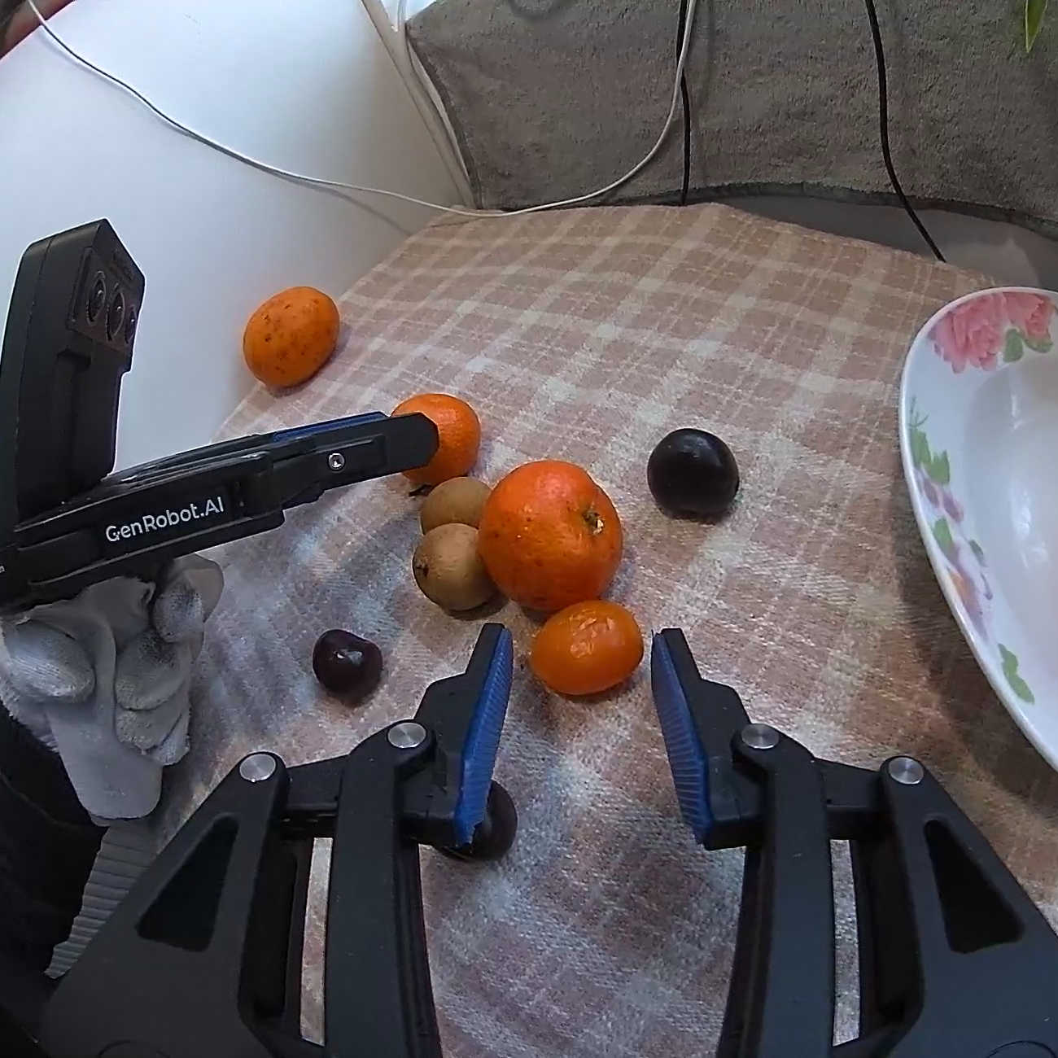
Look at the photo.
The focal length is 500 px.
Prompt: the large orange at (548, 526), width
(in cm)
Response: Approx. 3.7 centimeters.

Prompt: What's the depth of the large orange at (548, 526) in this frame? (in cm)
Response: Approx. 12.2 centimeters.

